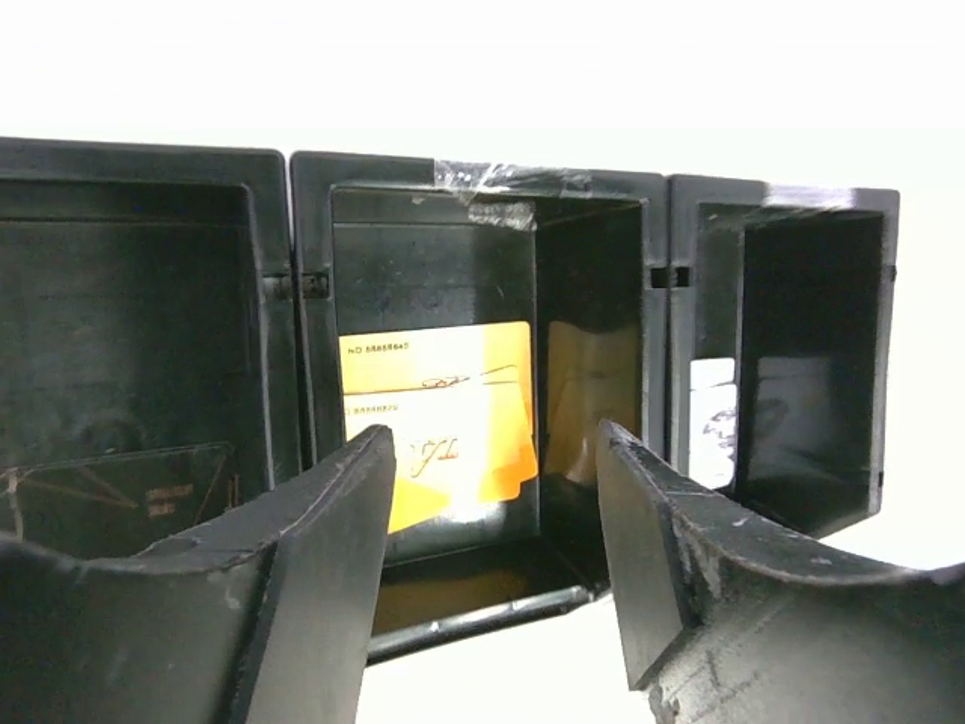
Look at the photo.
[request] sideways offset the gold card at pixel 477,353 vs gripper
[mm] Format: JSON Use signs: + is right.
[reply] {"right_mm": -7}
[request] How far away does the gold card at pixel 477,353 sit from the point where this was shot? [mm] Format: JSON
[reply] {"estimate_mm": 255}
